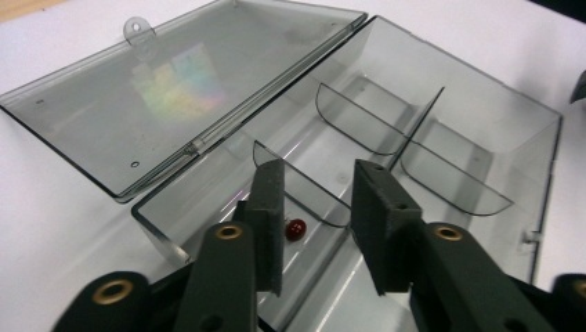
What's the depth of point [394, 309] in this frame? That's 13.7 cm.
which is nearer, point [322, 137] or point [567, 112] Point [322, 137] is the nearer one.
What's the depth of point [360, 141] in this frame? About 18.8 cm.
